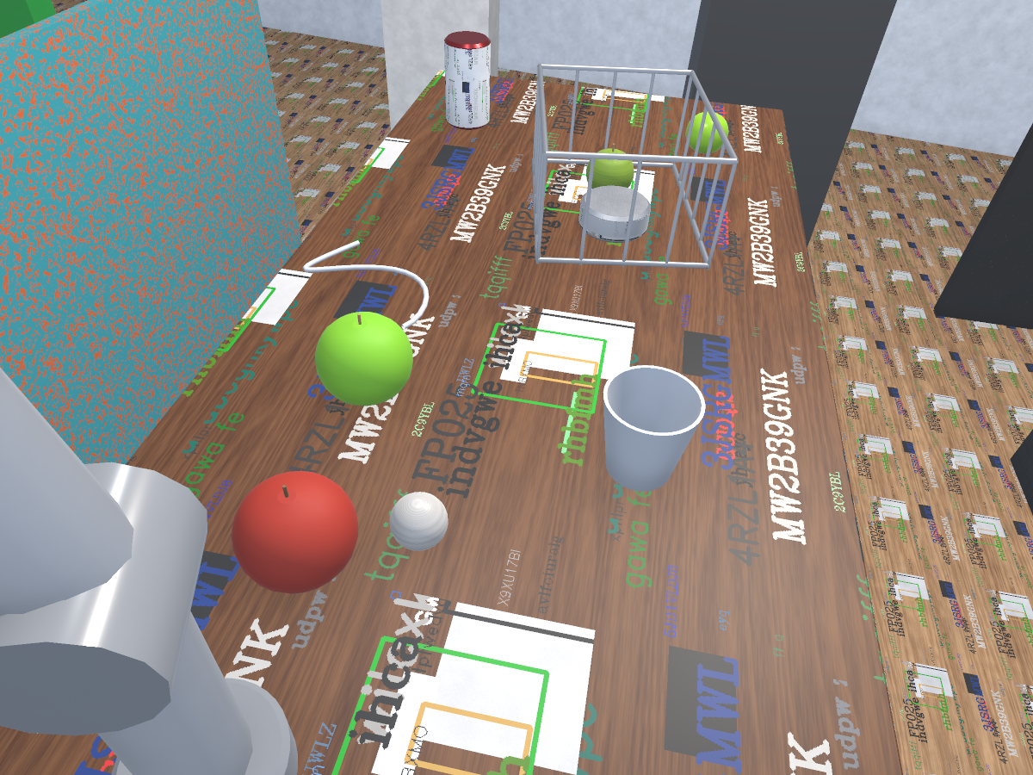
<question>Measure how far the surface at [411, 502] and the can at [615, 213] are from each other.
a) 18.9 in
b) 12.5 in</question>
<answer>a</answer>
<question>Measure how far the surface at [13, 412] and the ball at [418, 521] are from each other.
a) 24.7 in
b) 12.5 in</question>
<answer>b</answer>
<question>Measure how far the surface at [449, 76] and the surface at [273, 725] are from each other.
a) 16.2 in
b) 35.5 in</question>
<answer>b</answer>
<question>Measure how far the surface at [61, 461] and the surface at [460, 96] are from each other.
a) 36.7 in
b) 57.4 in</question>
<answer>a</answer>
